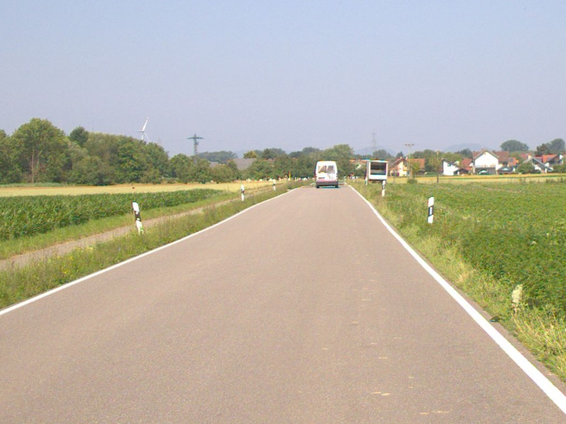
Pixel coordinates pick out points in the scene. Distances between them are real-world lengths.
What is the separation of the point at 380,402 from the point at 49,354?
16.5 ft

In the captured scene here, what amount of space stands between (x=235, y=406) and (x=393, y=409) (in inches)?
40.4

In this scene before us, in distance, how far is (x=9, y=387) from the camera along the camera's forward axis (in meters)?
14.4

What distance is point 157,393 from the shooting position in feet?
43.5

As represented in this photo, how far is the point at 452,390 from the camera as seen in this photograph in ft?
43.7

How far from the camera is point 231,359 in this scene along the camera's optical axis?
15504 millimetres

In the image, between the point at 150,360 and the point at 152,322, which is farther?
the point at 152,322

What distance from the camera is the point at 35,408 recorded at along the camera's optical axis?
12.8m

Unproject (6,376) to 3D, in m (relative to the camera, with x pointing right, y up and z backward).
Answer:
(-2.19, -1.30, -15.10)

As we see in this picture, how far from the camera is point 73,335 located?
18971mm

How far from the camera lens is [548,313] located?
18540mm

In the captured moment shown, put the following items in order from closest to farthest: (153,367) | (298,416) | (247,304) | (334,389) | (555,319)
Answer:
1. (298,416)
2. (334,389)
3. (153,367)
4. (555,319)
5. (247,304)

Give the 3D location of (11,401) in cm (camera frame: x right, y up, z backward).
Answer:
(-189, -132, -1328)

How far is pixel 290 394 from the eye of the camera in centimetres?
1318

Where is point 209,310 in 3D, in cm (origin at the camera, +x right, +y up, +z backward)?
(-83, -111, -2143)

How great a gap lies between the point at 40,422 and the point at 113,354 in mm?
4434

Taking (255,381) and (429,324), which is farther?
(429,324)

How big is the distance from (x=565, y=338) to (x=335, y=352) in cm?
196

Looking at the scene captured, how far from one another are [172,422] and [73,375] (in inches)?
131

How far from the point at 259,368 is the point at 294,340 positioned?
100 inches

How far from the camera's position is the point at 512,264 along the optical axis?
25249 millimetres

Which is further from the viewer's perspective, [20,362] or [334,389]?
[20,362]

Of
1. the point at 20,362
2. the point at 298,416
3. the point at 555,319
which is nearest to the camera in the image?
the point at 298,416
